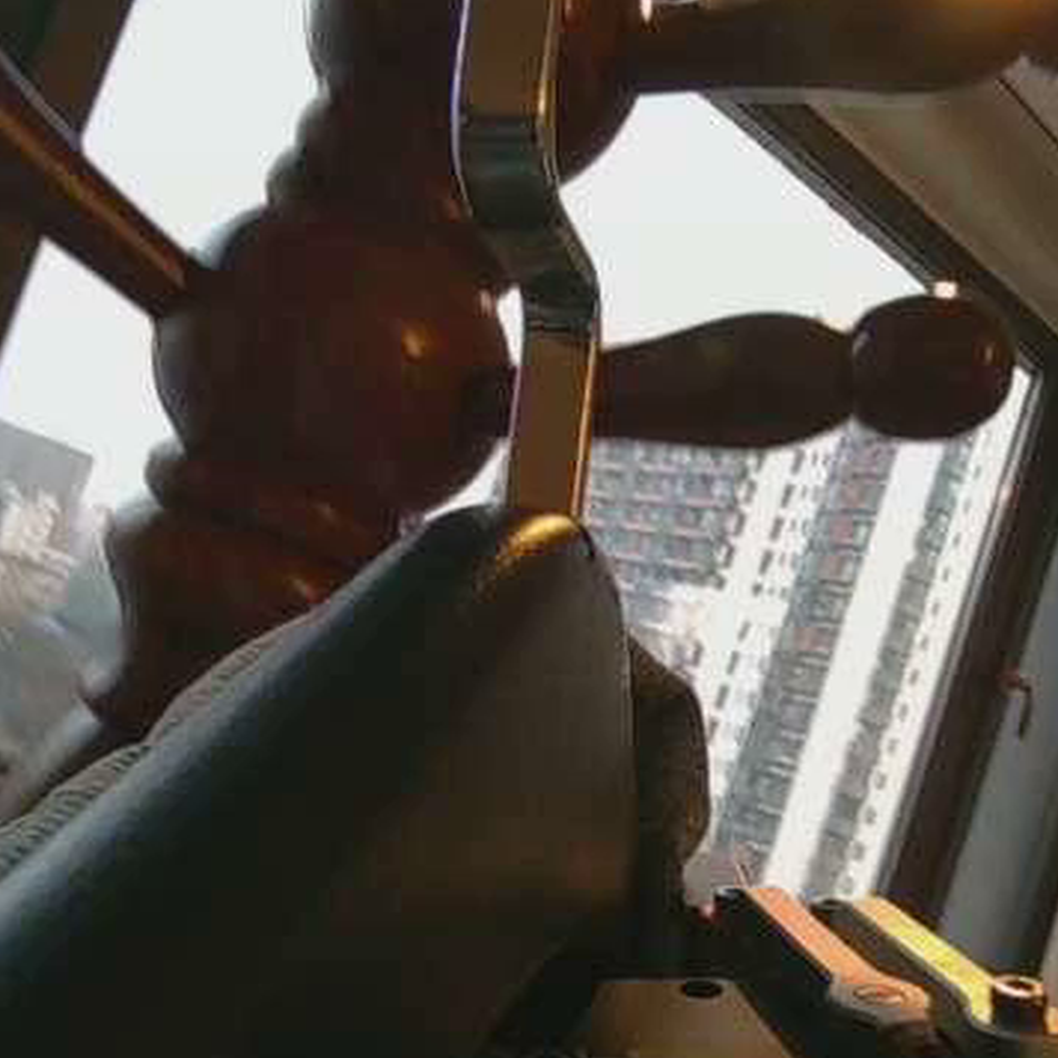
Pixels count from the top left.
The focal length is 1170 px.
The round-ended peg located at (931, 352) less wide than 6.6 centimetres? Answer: Yes.
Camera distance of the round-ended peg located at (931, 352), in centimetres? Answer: 20.7 centimetres.
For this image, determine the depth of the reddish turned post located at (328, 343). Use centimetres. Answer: 24.7 centimetres.
